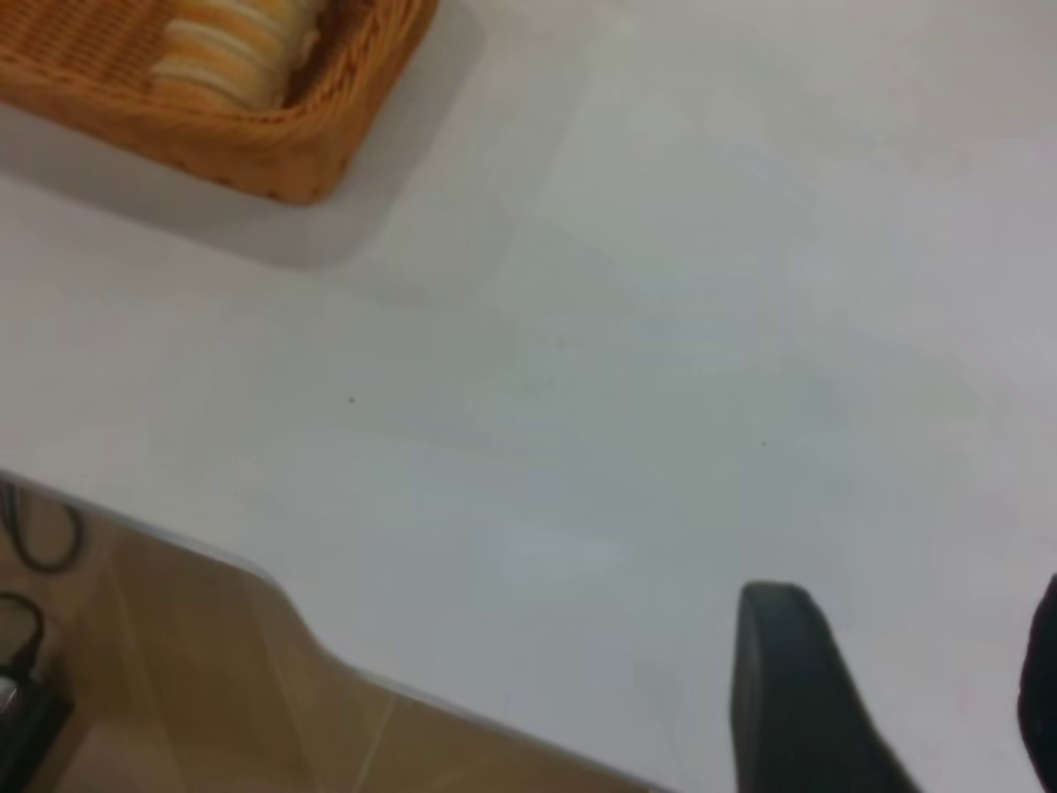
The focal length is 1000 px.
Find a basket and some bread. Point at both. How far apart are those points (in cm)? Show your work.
Basket: pixel (75, 56), depth ≈ 52.4 cm
Bread: pixel (228, 58), depth ≈ 48.2 cm
Gap across the image ≈ 9.2 cm
Depth gap = 52.4 - 48.2 = 4.2 cm
Straight-line distance = sqrt(gap across the image^2 + depth gap^2) = sqrt(9.2^2 + 4.2^2) = 10.1 cm
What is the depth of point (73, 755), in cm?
126.0
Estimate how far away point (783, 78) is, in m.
0.572
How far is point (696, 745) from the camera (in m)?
0.406
